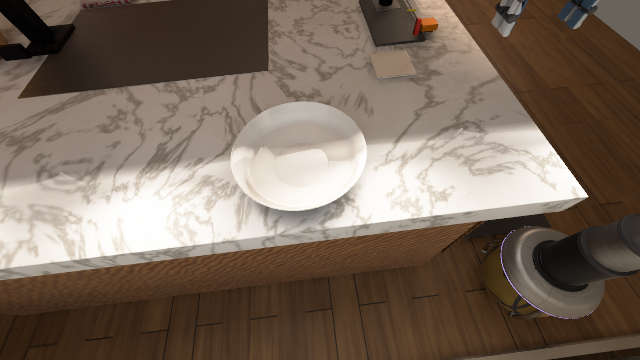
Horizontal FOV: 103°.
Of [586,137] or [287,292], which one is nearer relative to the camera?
[287,292]

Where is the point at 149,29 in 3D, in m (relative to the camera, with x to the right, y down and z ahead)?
(-0.689, -0.608, 1.042)

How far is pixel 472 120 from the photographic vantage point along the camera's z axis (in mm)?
724

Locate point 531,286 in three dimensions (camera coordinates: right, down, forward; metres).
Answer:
(0.812, 0.409, 0.991)

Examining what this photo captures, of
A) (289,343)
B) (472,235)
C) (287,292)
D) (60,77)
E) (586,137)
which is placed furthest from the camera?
(586,137)

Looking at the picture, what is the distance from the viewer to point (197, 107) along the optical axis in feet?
2.623

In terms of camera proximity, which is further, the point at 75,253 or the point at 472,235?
the point at 472,235

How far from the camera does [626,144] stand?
1770 mm

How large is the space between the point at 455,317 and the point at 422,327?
0.176 metres

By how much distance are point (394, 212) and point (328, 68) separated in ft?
1.795

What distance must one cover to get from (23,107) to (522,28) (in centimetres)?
360.0

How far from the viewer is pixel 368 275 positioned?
4.612ft

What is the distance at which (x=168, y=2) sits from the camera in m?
1.152

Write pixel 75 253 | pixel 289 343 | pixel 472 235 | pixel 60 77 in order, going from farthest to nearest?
pixel 472 235 > pixel 289 343 > pixel 60 77 > pixel 75 253

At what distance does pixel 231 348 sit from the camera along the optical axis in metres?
1.260

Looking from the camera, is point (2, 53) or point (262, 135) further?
point (2, 53)

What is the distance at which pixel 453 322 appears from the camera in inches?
50.22

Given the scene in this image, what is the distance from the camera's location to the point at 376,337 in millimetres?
1257

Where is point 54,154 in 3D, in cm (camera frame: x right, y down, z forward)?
(-74.8, -7.2, 72.7)

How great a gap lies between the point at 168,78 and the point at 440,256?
5.001 feet

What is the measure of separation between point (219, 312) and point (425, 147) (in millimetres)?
1298

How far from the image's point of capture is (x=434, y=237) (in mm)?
953

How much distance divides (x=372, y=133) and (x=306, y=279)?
991 millimetres
